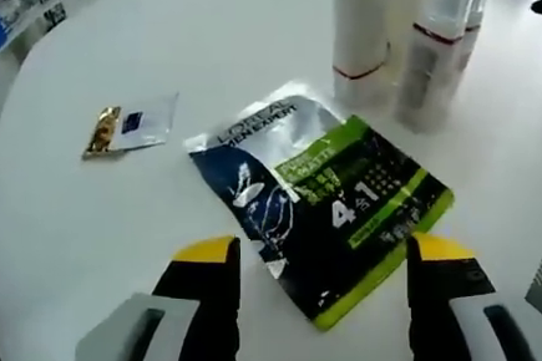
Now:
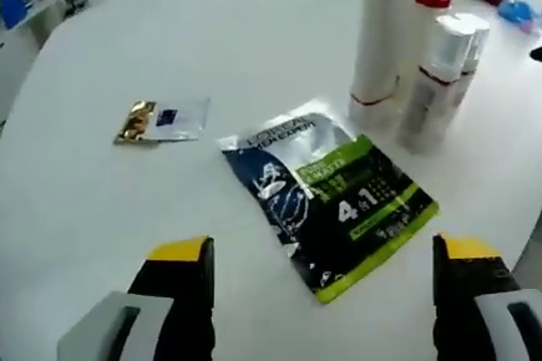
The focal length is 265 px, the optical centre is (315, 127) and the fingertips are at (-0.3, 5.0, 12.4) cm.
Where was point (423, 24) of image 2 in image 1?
out of view
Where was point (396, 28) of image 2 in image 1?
out of view
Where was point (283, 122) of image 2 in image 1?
[258, 110]
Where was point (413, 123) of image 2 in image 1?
[412, 96]
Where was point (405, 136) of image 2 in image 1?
[404, 112]
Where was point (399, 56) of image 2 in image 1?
[387, 16]
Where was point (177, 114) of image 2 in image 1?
[142, 117]
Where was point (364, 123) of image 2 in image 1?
[353, 103]
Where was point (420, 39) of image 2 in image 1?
out of view
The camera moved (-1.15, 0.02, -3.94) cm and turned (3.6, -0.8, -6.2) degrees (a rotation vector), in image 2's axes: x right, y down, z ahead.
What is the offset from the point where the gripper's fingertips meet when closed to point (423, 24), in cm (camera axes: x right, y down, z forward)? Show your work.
In image 1: out of view, so can't triangulate
Depth by eye ~ 19.0 cm
Right of the camera ~ 8.7 cm
Down from the camera ~ -8.4 cm
Offset = (right, down, depth) - fingertips = (8.7, -8.4, 19.0) - (-0.3, 5.0, 12.4) = (9.0, -13.4, 6.6) cm
Would closing now pinch that exact spot? no
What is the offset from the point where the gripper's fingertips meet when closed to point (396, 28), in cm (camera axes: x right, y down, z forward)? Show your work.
In image 1: out of view, so can't triangulate
Depth by eye ~ 17.8 cm
Right of the camera ~ 6.0 cm
Down from the camera ~ -7.3 cm
Offset = (right, down, depth) - fingertips = (6.0, -7.3, 17.8) - (-0.3, 5.0, 12.4) = (6.3, -12.3, 5.4) cm
Would closing now pinch that exact spot? no
